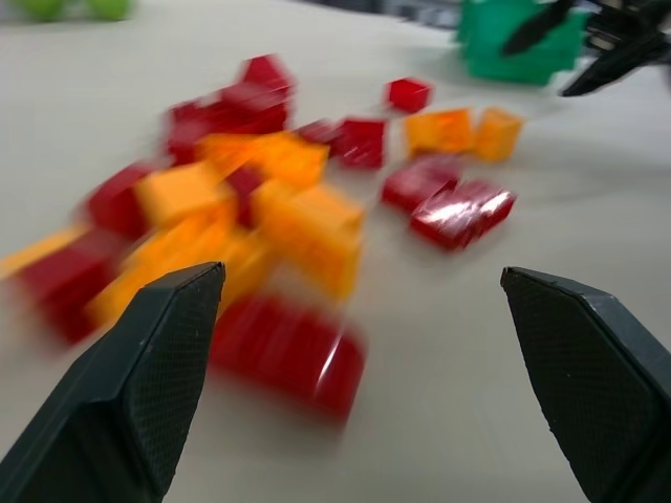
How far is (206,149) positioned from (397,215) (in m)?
0.12

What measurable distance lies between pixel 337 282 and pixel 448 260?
0.07 meters

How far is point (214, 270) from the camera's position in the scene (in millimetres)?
100

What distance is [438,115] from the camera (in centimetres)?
30.6

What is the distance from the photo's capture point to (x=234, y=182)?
209 mm

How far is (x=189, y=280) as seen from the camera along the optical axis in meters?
0.08

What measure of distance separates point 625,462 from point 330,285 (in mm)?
129

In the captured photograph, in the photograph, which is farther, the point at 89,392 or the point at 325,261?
the point at 325,261

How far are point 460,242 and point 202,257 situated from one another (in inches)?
5.18

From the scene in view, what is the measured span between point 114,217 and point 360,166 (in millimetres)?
162

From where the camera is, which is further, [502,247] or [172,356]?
[502,247]

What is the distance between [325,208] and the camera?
18.2 cm

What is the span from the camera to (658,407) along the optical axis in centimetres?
6.1

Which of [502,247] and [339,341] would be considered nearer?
[339,341]

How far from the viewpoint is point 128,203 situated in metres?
0.20

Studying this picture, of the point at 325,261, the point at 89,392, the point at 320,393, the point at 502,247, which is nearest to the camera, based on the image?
the point at 89,392

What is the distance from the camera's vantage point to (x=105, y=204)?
0.19 metres

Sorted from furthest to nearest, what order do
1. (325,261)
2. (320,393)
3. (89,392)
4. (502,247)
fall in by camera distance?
1. (502,247)
2. (325,261)
3. (320,393)
4. (89,392)

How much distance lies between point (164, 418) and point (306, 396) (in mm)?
71

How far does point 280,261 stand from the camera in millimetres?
197

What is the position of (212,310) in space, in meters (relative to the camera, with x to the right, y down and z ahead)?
(-0.028, 0.013, 0.095)

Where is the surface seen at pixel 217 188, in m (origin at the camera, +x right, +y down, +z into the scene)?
(-0.057, -0.031, 0.199)

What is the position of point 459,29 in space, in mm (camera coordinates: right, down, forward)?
(152, -274, 501)
